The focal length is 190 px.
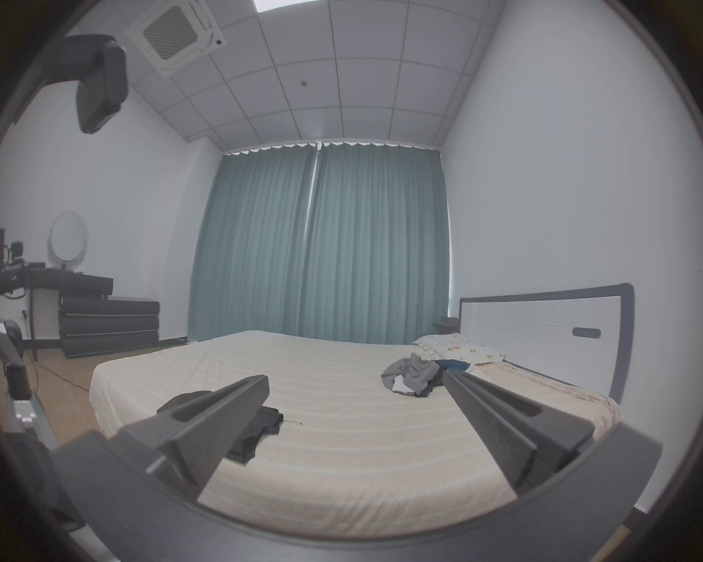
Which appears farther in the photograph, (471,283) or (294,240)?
(294,240)

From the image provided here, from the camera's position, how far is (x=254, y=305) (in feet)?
6.845

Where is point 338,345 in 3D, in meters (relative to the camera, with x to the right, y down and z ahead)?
(-0.100, 0.536, 1.538)

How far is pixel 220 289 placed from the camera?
212.5 centimetres

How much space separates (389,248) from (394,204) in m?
0.564

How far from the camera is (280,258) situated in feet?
6.994

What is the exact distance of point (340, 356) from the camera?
1212 mm

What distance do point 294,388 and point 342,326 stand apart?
1351 millimetres

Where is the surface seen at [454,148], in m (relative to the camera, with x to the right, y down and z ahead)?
(1.211, -1.564, 1.773)

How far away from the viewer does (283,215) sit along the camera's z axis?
2.192 m

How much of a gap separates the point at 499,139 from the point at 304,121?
215.7 centimetres

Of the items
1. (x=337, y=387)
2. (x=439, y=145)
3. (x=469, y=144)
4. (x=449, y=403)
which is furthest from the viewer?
(x=439, y=145)

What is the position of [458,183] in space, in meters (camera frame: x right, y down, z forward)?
(1.182, -1.071, 1.775)

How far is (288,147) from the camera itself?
2.314 meters

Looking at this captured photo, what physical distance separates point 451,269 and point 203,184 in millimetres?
3499

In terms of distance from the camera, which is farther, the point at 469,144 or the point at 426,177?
the point at 426,177

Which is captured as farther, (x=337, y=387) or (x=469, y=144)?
(x=469, y=144)

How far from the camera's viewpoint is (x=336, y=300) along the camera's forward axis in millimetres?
2055

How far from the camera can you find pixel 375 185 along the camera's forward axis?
7.167 ft

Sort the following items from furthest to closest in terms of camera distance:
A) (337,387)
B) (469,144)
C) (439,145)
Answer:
(439,145) > (469,144) > (337,387)

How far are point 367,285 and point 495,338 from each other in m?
1.317

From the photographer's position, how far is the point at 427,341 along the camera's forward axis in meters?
1.487

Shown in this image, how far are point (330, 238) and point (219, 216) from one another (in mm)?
1654
